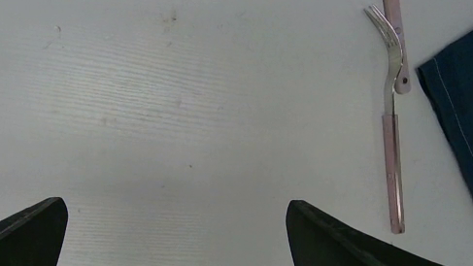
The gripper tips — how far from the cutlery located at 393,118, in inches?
11.5 inches.
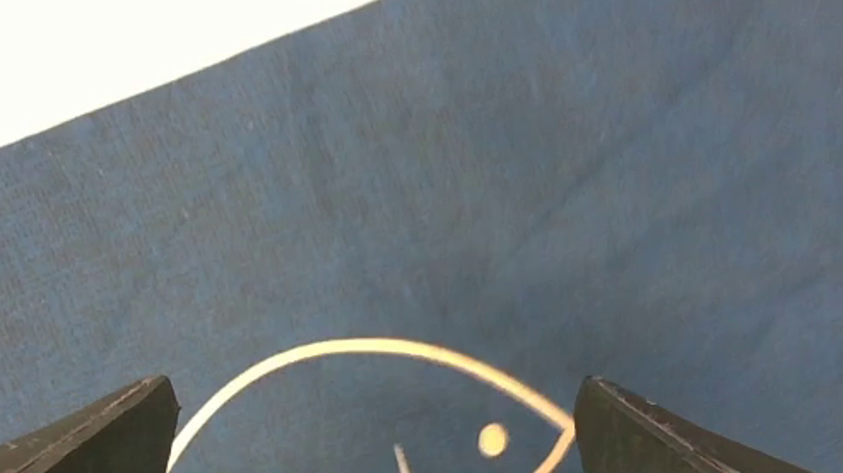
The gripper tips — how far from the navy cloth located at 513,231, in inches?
5.1 inches.
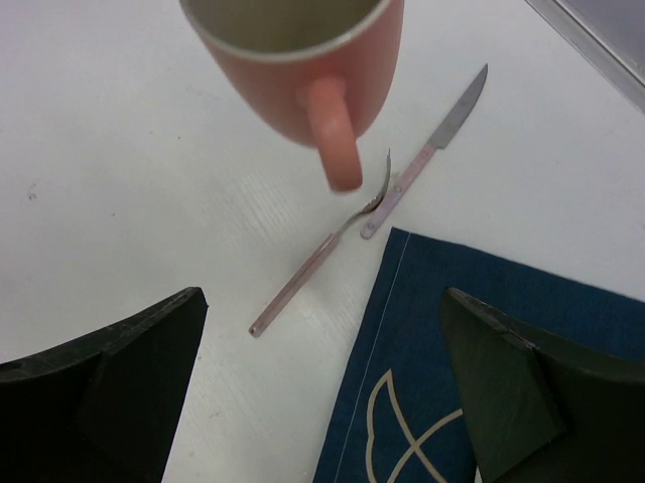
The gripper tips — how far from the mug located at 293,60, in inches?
3.2 inches.
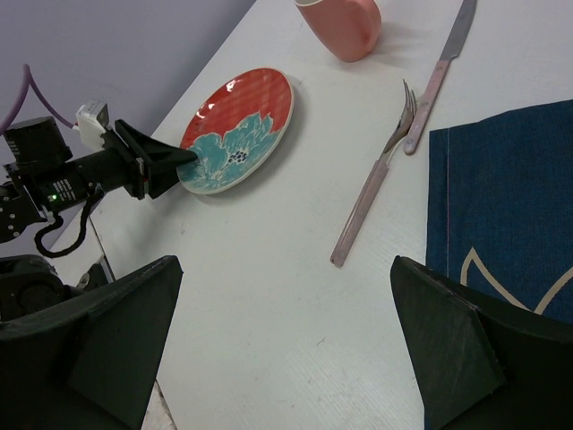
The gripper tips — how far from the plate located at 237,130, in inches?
16.2 inches.
